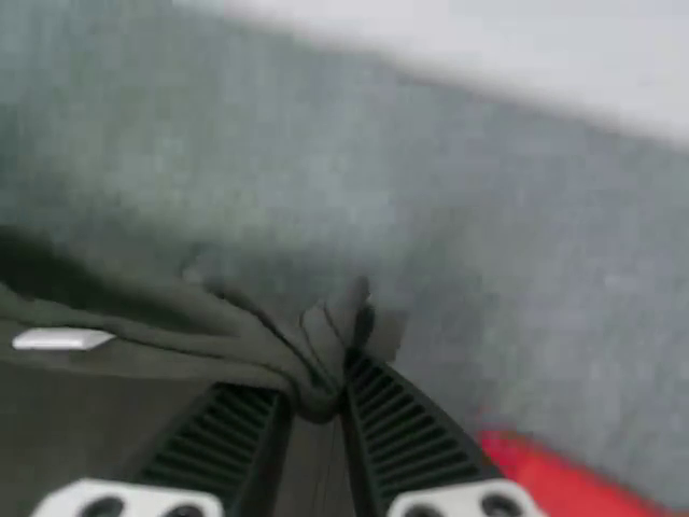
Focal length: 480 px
[request] The surface at (654, 122) — depth?
[A] 59.7 centimeters
[B] 99.2 centimeters
[C] 36.0 centimeters
[reply] C
[request] What's the length of the vector from the surface at (2, 371) to the surface at (477, 59)?
[A] 32.4 centimeters
[B] 60.8 centimeters
[C] 17.3 centimeters
[D] 113.9 centimeters
[reply] A
[request] For the surface at (2, 371) and the surface at (437, 63), whose distance to the camera is larger?
[A] the surface at (437, 63)
[B] the surface at (2, 371)
[reply] A
[request] If I drew a straight line from the surface at (437, 63) to the surface at (34, 208), how long would it be?
[A] 11.9 centimeters
[B] 2.5 centimeters
[C] 5.5 centimeters
[D] 25.8 centimeters
[reply] D
[request] What's the z-distance of the surface at (85, 243) from the camera?
[A] 36.1 centimeters
[B] 22.8 centimeters
[reply] B
[request] Check whether the distance from the camera to the surface at (34, 208) is below 48 centimeters.
[A] Yes
[B] No
[reply] A
[request] Say whether the surface at (477, 59) is located less than 69 centimeters from the camera that shot this.
[A] Yes
[B] No
[reply] A
[request] How far away does the surface at (524, 317) sit from the point where this was shot?
[A] 28.2 centimeters
[B] 14.8 centimeters
[reply] A
